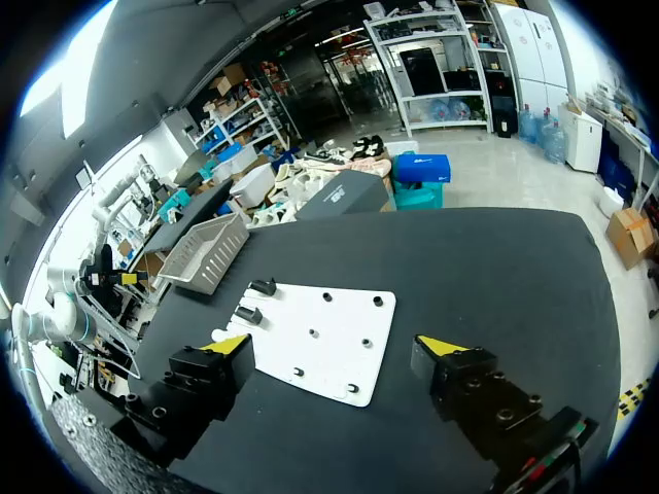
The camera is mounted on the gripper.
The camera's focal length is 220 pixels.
Q1. Is it the case that the surface at <328, 388> lies farther from the camera than the surface at <262, 333>? Write 1 for yes and 0 for no.
A1. 0

Q2. Is it the case that the surface at <330, 108> lies farther from the camera than the surface at <481, 141>? Write 1 for yes and 0 for no.
A2. 1

Q3. Is it the case that the surface at <165, 170> lies farther from the camera than the surface at <238, 258>? Write 1 for yes and 0 for no.
A3. 1

Q4. Work out how far the surface at <481, 141> is from the surface at <330, 108>. Use centimeters. Number only.
A4. 302.7

Q5. how far between the surface at <255, 382> and the surface at <165, 170>
Use centimeters. Number only.
A5. 512.2

Q6. How much distance separates the camera from the surface at <255, 382>? Use centimeters. Number only.
A6. 28.4

